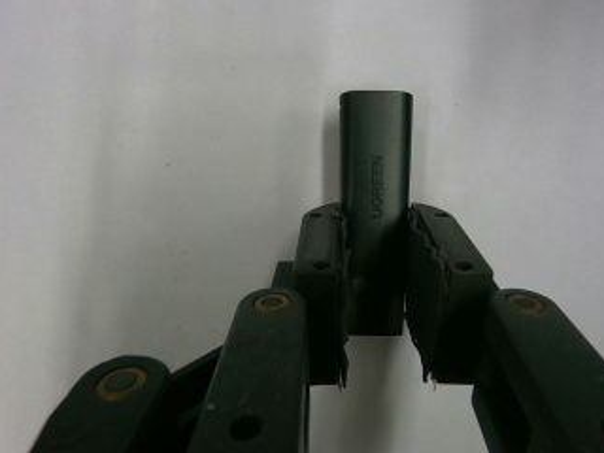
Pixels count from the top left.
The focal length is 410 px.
Input: How far does the spot at pixel (129, 219) sit from the small black adapter near (374, 189) (cm)?
Output: About 7 centimeters.
Input: How far does the spot at pixel (185, 148) sit from the spot at pixel (350, 27) (cm)?
Output: About 6 centimeters.
Input: How far does the spot at pixel (167, 244) sit from the spot at pixel (151, 168) (cm)?
Output: About 2 centimeters.
Input: How far does the spot at pixel (329, 408) sit from the spot at pixel (244, 240) (cm)?
Output: About 5 centimeters.
Input: Checking: how far is the small black adapter near (374, 189) from my camera right now (cm)?
Output: Approximately 9 centimeters.
Input: From this vantage point, how far off is the spot at pixel (350, 27) (cm)?
Output: Roughly 12 centimeters from the viewpoint.
Input: How far is the spot at pixel (129, 219) from me, looking through this camera (cm)?
Output: Estimated at 12 centimeters.
